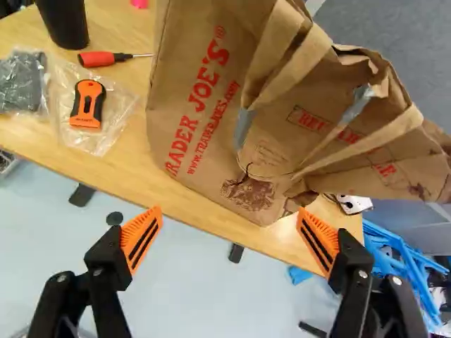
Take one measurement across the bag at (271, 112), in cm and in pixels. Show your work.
Actual size ≈ 31.0 cm
Edge pixels: (146, 112), (418, 112)
Size in the image = 418 − 146 = 272 px
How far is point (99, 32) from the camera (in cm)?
38.7
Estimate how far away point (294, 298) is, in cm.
108.1
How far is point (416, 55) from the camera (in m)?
0.502
